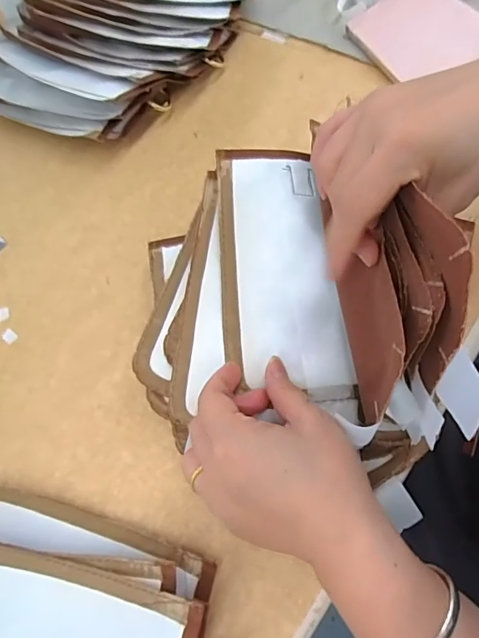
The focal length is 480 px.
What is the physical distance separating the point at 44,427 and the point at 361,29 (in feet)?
1.515

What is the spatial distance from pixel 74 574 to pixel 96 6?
478 millimetres

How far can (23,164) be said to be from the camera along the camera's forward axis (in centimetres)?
48.5

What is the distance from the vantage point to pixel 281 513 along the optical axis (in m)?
0.237

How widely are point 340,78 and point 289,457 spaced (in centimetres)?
39.4

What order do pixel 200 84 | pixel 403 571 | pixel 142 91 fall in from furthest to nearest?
pixel 200 84 > pixel 142 91 > pixel 403 571

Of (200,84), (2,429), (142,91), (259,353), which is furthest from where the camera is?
(200,84)

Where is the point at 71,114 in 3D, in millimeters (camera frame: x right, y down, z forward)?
(-150, -189, 456)

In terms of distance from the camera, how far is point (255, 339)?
1.055ft

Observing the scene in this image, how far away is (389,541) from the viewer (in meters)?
0.226

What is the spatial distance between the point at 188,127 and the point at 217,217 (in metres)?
0.179

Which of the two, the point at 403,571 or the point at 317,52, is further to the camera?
the point at 317,52

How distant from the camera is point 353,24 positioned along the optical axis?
465 millimetres

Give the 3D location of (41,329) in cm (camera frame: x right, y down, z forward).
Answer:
(-15.7, 0.8, 41.1)

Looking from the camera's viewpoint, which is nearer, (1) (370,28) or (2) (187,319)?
(2) (187,319)

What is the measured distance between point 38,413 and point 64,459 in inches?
1.64

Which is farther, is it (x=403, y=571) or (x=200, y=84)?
(x=200, y=84)

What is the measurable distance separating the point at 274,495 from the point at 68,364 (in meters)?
0.222

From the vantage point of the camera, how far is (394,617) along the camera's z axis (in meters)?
0.222

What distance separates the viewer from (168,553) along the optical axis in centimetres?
31.5

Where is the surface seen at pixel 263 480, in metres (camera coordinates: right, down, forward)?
(0.014, 0.079, 0.237)

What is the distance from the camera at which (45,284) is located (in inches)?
16.92

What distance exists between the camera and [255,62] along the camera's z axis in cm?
48.7
